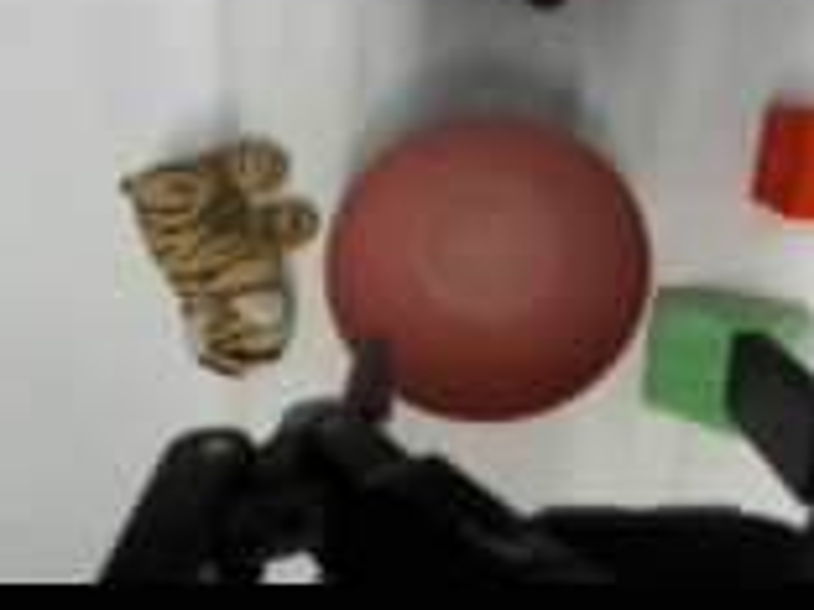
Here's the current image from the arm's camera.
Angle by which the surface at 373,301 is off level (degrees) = 57 deg
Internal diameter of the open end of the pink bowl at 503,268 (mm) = 165mm
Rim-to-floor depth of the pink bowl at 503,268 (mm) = 54mm
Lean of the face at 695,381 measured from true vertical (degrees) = 50 deg
